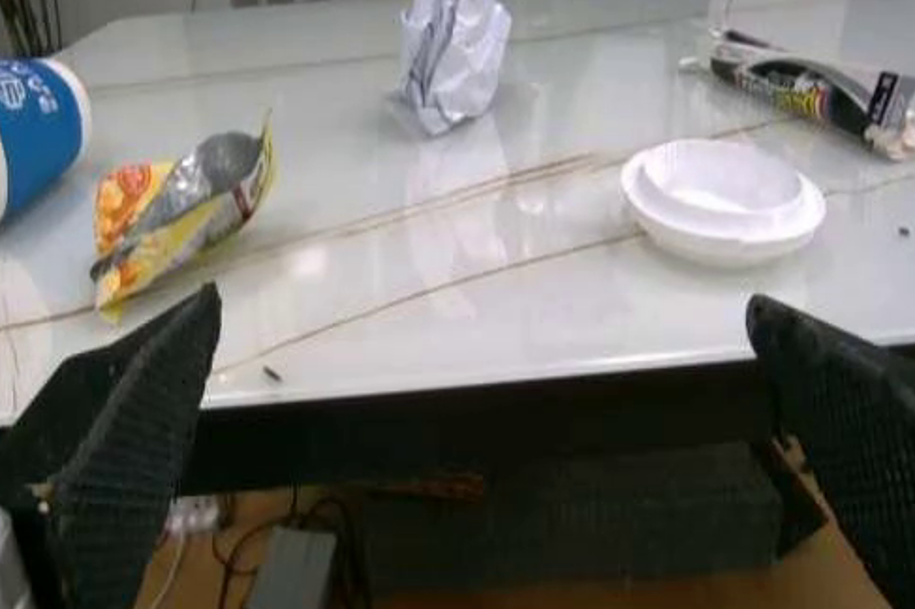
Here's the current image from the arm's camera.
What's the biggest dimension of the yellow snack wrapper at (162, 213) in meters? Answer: 0.094
